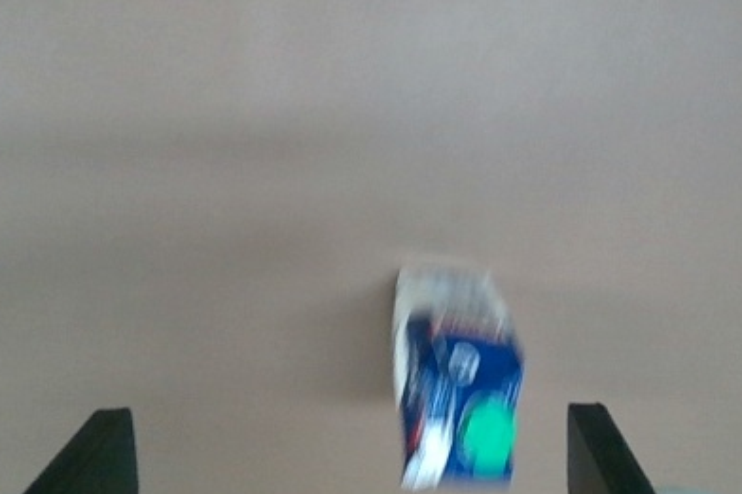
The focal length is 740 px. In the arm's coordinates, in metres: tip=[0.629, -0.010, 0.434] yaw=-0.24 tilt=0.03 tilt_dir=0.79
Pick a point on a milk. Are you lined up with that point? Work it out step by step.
Milk: pixel (457, 398)
Spot straight below the gripper: (372, 177)
Offset right in the picture ≈ 0.048 m
Offset up in the picture ≈ -0.106 m
Picture right, in the arm's axes = (cos(yaw), sin(yaw)) = (cos(-0.24), sin(-0.24)) = (0.971, -0.238)
Picture up, in the arm's axes = (-sin(yaw), cos(yaw)) = (0.238, 0.971)
Move = offset right × picture right + offset up × picture up = 0.048 × (0.971, -0.238) + (-0.106) × (0.238, 0.971) = (0.021, -0.114) m
Goal = tip + move = (0.629, -0.010) + (0.021, -0.114) = (0.650, -0.124) m
Length of the move = √(0.021² + (-0.114)²) = 0.116 m
Lined up (within 0.02 m)? 0.116 ≥ 0.02, so no
